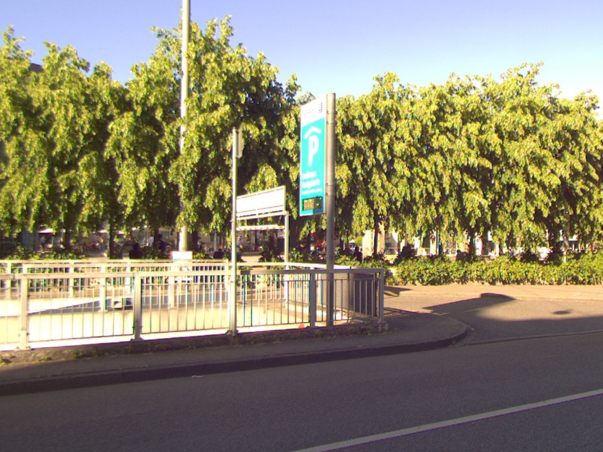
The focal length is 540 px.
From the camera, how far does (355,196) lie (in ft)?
59.1

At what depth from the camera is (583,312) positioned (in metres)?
12.2

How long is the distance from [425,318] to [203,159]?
32.1 ft

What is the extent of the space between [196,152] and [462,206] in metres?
10.1

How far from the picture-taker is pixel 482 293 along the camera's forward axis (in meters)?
16.0

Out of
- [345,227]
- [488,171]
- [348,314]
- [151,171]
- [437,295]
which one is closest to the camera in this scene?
[348,314]

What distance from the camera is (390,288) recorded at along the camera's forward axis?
17.0 meters

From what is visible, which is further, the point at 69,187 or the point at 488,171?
the point at 488,171

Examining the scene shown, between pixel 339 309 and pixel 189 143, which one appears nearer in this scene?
pixel 339 309

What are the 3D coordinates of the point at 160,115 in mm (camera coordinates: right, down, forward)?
(-4408, -3343, 17654)

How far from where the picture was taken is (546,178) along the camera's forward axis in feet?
60.7

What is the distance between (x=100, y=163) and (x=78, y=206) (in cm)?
162

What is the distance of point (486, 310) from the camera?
12.4 m

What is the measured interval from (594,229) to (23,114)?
20655mm

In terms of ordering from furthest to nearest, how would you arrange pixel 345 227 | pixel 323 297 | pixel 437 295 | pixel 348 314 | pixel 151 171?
pixel 345 227
pixel 151 171
pixel 437 295
pixel 348 314
pixel 323 297

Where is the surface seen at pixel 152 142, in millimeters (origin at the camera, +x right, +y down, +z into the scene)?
(-4607, -2501, 17396)

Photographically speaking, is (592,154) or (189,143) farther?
(592,154)

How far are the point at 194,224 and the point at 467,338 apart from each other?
10654mm

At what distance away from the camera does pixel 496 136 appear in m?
18.8

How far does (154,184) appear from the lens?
17194mm

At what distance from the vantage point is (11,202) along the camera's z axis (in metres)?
16.3

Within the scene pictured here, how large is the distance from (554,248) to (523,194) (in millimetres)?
3950

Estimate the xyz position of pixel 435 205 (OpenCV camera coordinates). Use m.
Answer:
(4.87, -0.72, 19.05)
